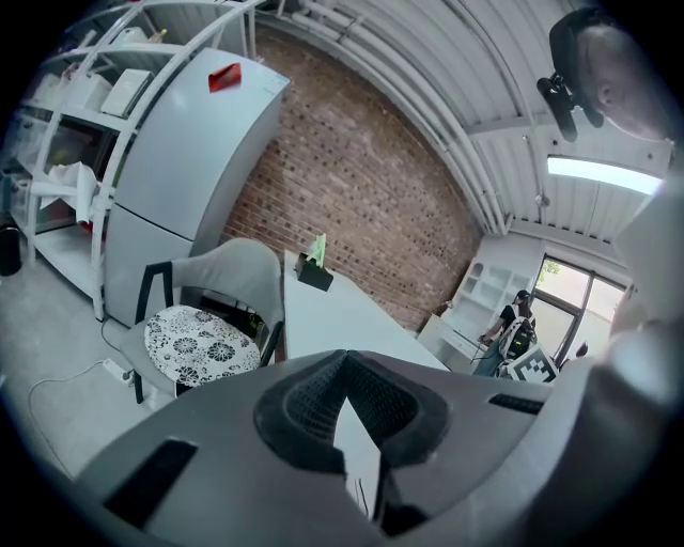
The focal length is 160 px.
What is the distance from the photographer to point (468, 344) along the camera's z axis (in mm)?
1666

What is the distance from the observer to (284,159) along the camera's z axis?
1.07 m

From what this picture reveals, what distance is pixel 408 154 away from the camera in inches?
56.74

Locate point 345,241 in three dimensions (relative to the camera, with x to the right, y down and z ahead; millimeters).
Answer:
(11, -274, 1498)

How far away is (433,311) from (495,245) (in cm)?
171.5

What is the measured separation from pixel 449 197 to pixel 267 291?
2.38 meters

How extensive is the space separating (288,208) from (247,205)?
31.6 cm

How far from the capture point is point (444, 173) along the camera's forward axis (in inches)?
66.99

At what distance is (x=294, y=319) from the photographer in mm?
367

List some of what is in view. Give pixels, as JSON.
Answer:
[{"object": "grey fridge", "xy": [182, 182]}]

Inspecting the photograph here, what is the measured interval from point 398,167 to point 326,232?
1.01 m

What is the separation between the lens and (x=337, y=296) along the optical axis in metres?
0.74

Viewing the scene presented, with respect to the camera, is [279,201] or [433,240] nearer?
[279,201]

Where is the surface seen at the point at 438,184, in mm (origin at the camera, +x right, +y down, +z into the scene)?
(1175, -1087, 1718)

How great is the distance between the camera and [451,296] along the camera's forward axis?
2603mm

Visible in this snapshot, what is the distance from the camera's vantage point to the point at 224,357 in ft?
1.40

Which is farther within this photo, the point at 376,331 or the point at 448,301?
the point at 448,301

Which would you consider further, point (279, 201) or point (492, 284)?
point (492, 284)
